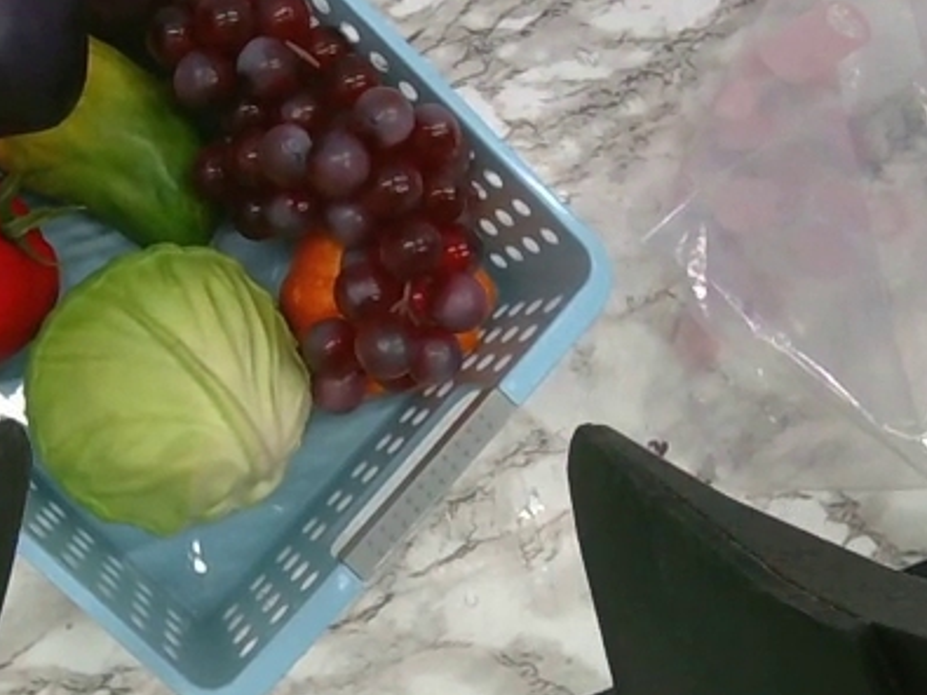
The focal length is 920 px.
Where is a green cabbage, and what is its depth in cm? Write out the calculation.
Position in the image: (167, 386)
Edge pixels: (117, 261), (208, 517)
Apparent size = √((208 - 117)² + (517 - 261)²) = 272 px
Physical size ≈ 9.2 cm
Distance = focal length × physical size / apparent size = 920 × 9.2 / 272 = 31.1 cm
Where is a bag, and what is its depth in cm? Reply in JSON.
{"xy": [890, 111], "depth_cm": 45.8}
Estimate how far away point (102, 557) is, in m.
0.334
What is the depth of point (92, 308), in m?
0.302
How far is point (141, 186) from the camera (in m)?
0.333
